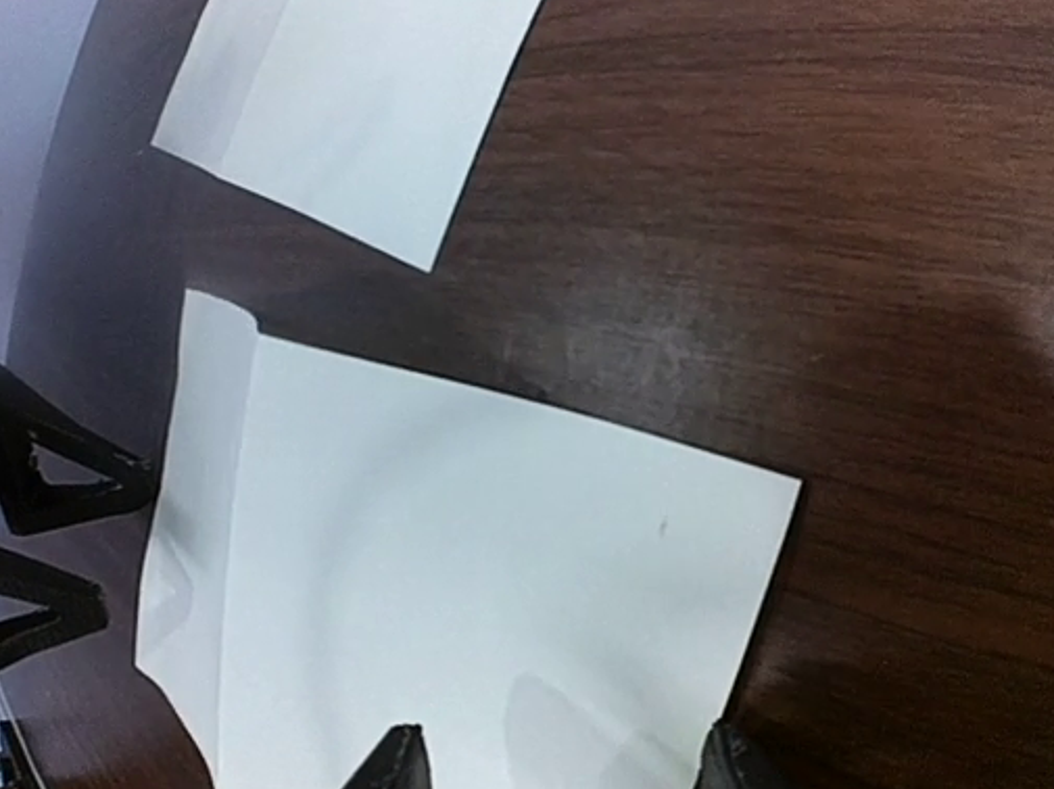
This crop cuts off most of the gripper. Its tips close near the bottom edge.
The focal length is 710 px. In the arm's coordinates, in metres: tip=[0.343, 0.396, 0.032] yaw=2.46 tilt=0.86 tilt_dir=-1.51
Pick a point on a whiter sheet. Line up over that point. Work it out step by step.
Whiter sheet: at (368, 13)
Spot straight below the gripper: (627, 735)
Gap right in the picture ≈ -0.070 m
Gap up in the picture ≈ 0.169 m
Picture right, in the arm's axes = (cos(yaw), sin(yaw)) = (cos(2.46), sin(2.46)) = (-0.777, 0.630)
Picture up, in the arm's axes = (-sin(yaw), cos(yaw)) = (-0.630, -0.777)
Move = gap right × picture right + gap up × picture up = -0.070 × (-0.777, 0.630) + 0.169 × (-0.630, -0.777) = (-0.052, -0.175) m
Target = tip + move = (0.343, 0.396) + (-0.052, -0.175) = (0.291, 0.221) m
Length of the move = √((-0.052)² + (-0.175)²) = 0.183 m
Lined up before moving (within 0.02 m)? 0.183 ≥ 0.02, so no
